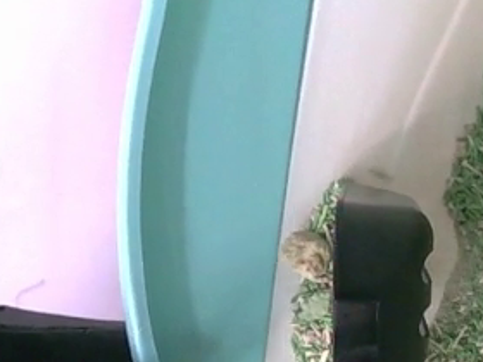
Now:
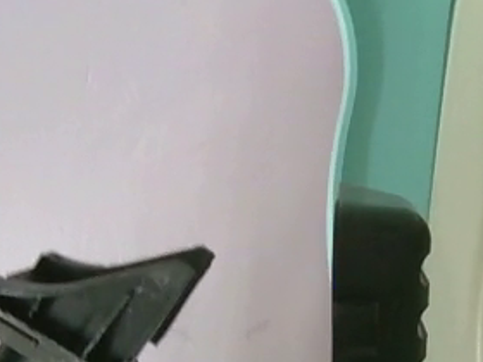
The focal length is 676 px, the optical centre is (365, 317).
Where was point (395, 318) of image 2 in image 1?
moved
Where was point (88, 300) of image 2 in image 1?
moved
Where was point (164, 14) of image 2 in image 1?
out of view
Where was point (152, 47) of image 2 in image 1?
out of view
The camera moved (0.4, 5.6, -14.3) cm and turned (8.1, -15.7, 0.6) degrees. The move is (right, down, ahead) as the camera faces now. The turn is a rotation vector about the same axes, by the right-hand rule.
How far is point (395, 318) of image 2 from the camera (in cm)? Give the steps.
In image 1: it moved, so can't triangulate
Estimated depth: about 17.7 cm
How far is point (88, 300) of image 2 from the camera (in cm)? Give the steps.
In image 1: it moved, so can't triangulate
Estimated depth: about 38.7 cm
